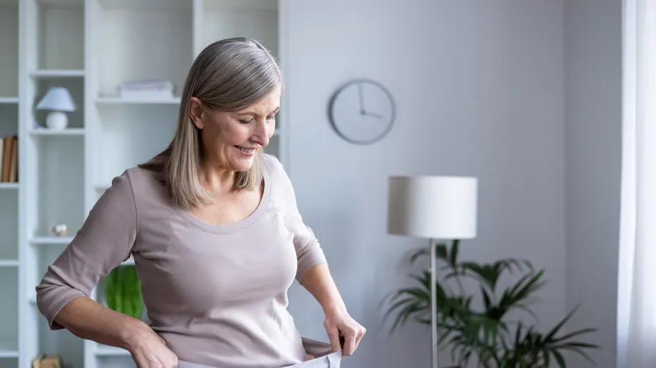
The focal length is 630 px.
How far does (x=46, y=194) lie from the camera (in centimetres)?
344

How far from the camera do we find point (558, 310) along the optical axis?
353cm

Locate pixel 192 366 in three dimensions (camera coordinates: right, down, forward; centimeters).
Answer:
(-23, 32, 109)

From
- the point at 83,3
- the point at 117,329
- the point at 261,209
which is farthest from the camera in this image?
the point at 83,3

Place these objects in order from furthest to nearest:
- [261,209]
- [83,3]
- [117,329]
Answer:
1. [83,3]
2. [261,209]
3. [117,329]

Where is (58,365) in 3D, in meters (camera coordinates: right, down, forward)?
(-1.39, 0.93, 3.23)

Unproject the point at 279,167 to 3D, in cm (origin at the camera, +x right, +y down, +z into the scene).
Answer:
(-11, -4, 138)

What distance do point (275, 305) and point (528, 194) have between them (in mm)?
2629

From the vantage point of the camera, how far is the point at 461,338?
2.91 m

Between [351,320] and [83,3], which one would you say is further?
[83,3]

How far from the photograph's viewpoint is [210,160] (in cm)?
121

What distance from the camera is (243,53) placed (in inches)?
43.8

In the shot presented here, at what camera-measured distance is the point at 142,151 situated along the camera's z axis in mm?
3502

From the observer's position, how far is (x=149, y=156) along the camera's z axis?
3502 millimetres

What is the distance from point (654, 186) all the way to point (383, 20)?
5.62 ft

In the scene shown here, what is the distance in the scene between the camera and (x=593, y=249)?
3.20 m

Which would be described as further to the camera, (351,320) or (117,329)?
(351,320)

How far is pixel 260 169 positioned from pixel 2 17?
2855 mm

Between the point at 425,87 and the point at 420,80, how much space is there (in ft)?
0.15

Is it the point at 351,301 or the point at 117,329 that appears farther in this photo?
the point at 351,301

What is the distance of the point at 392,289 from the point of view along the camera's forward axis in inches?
138

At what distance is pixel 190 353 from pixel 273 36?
2620mm

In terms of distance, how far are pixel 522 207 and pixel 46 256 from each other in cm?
264
